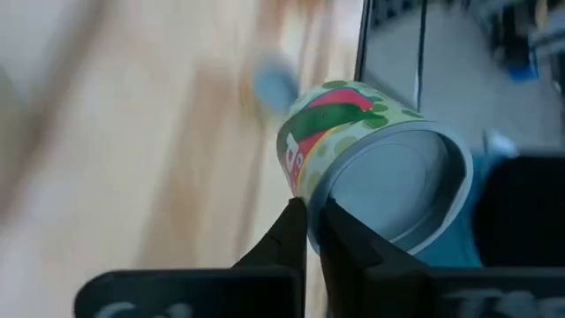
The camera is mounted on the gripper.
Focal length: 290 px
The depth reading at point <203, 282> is 35 mm.
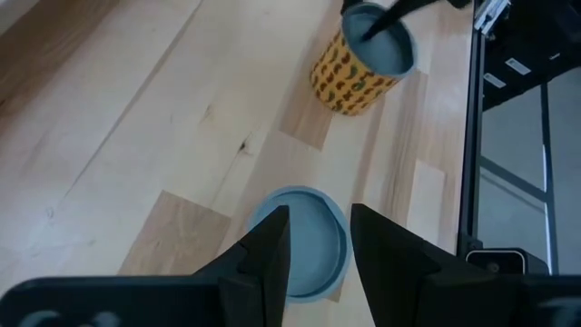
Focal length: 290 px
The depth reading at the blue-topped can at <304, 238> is 176 mm.
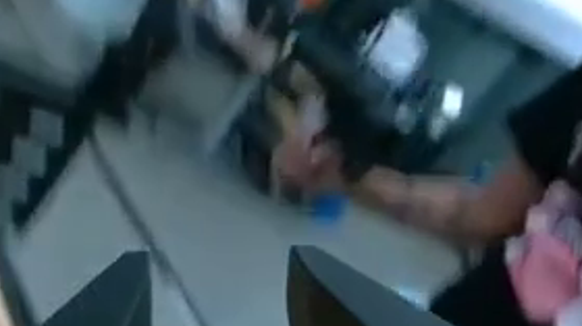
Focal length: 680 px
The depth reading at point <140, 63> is 804 mm.
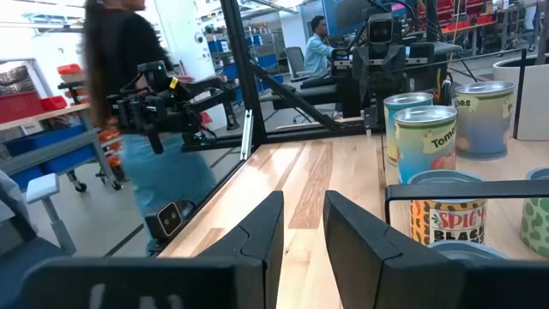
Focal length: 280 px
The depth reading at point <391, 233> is 71 mm.
